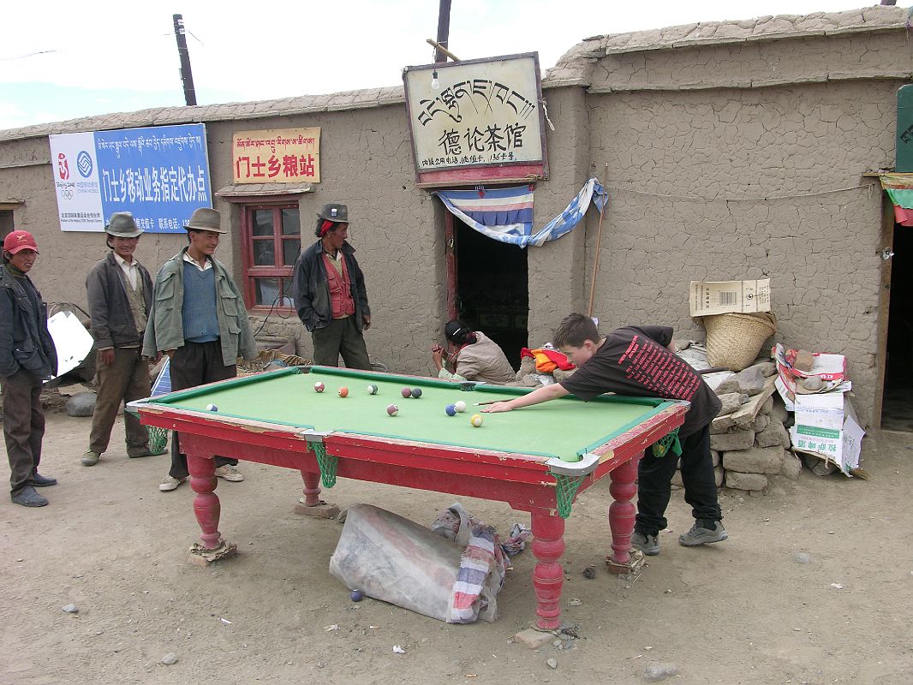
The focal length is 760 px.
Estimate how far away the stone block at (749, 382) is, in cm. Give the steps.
Endpoints: (751, 366), (751, 396)
Real size: about 21.6 cm
Size in the image = 396 - 366 = 30 px
Distance from the camera = focal length * real size / size in the image = 760 * 21.6 / 30 = 547.2 cm
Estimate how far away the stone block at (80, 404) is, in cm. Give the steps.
Endpoints: (65, 404), (95, 404)
Real size: about 30.5 cm
Size in the image = 95 - 65 = 30 px
Distance from the camera = focal length * real size / size in the image = 760 * 30.5 / 30 = 772.7 cm
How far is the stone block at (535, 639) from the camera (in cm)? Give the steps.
Endpoints: (514, 635), (554, 641)
Real size: about 17.9 cm
Size in the image = sqrt((554 - 514)^2 + (641 - 635)^2) = 40 px
Distance from the camera = focal length * real size / size in the image = 760 * 17.9 / 40 = 340.1 cm
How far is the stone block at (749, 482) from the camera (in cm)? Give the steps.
Endpoints: (724, 480), (768, 484)
Real size: about 30.4 cm
Size in the image = sqrt((768 - 724)^2 + (484 - 480)^2) = 44 px
Distance from the camera = focal length * real size / size in the image = 760 * 30.4 / 44 = 525.1 cm
